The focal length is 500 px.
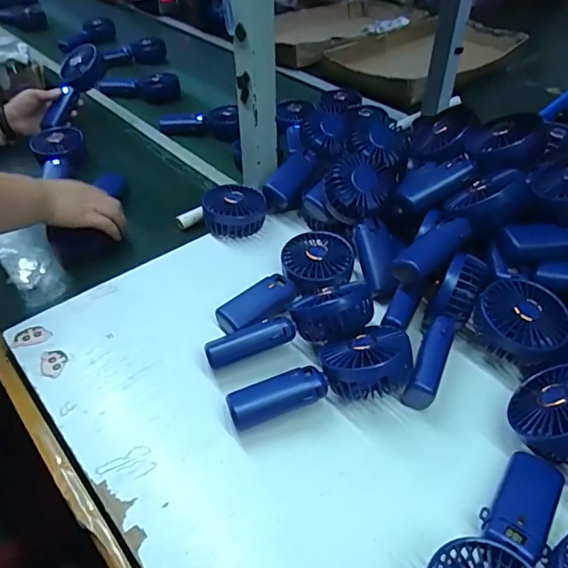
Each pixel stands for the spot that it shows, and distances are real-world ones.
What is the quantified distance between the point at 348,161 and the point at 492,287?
0.235 meters

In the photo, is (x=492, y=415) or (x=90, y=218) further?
(x=90, y=218)

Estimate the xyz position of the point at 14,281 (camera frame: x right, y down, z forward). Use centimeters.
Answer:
(-36.5, -0.3, 68.1)

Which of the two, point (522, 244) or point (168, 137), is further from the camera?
point (168, 137)

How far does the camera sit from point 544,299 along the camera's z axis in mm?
514

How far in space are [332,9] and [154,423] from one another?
5.649 feet

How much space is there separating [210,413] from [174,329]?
12.4cm

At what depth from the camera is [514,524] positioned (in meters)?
0.384

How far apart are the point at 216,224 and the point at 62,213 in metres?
0.193

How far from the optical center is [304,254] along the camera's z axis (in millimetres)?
610

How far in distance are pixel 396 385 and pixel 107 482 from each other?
10.75 inches

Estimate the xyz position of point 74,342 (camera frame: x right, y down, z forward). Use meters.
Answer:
(-0.232, 0.064, 0.557)

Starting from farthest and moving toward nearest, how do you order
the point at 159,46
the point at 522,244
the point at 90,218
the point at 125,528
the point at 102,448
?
the point at 159,46
the point at 90,218
the point at 522,244
the point at 102,448
the point at 125,528

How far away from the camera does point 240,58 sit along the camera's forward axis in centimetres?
65.3

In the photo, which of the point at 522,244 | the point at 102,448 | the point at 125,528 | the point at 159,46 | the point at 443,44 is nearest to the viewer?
the point at 125,528

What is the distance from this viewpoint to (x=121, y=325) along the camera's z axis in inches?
22.66

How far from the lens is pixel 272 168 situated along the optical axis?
0.730 m

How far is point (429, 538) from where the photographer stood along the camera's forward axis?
1.319ft

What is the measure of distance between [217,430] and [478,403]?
0.256m

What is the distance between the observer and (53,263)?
701 mm

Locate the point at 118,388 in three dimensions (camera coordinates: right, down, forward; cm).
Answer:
(-16.8, 10.6, 50.9)

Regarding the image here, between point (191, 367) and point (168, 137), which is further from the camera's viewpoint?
point (168, 137)

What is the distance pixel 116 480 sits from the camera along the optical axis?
1.437 feet
